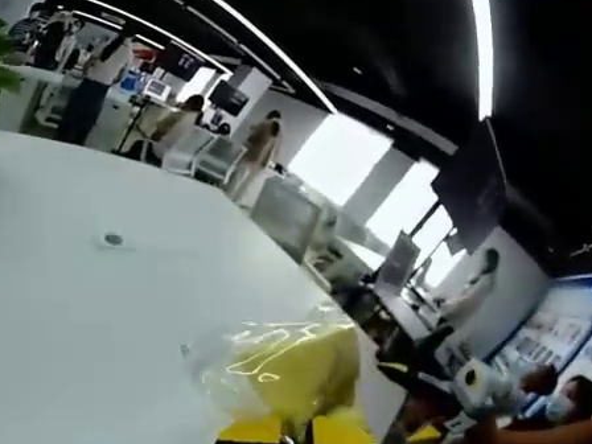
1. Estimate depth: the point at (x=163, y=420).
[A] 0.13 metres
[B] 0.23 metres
B
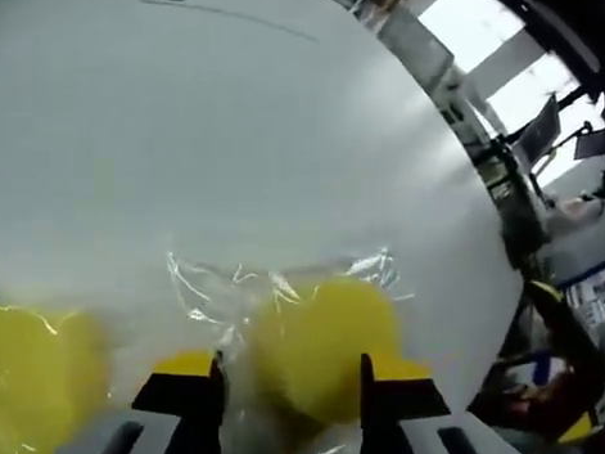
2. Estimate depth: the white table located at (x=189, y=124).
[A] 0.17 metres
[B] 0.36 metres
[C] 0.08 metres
A
